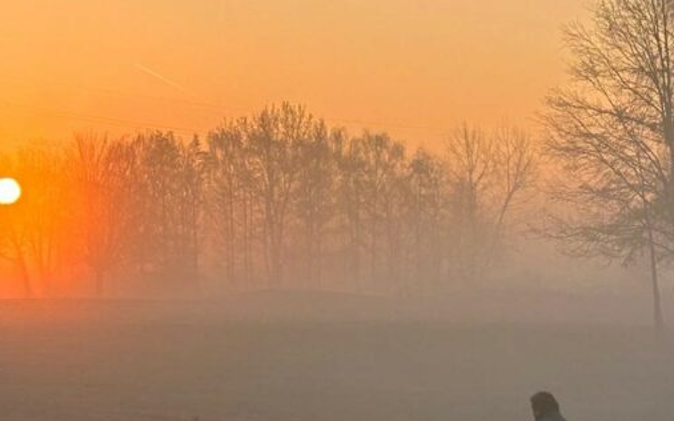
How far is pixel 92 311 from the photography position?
233 feet

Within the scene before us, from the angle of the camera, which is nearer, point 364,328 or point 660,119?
point 660,119

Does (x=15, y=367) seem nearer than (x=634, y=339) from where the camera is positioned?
Yes

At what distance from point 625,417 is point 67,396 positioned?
18736 millimetres

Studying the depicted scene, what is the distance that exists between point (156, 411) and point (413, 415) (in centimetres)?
875

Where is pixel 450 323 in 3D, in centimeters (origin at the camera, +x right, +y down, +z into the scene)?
(610, 603, 6956)

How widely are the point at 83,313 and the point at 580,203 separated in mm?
27860

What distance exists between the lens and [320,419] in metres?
41.8

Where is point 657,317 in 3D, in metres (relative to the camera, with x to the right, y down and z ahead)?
(15.11, 5.05, 60.75)

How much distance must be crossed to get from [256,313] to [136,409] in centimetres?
3892

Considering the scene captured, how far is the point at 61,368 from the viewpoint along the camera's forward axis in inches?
2010

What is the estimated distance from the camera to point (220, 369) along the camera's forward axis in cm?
5326

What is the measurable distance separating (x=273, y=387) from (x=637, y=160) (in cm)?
1826

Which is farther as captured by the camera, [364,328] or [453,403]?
[364,328]

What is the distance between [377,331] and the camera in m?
65.0

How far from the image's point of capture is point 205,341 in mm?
59930

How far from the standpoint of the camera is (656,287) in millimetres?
59644

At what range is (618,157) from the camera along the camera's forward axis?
5490cm

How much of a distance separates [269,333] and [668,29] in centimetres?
2349

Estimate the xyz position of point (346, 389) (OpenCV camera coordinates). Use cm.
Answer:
(38, 684, 4965)

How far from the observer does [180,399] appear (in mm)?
44644
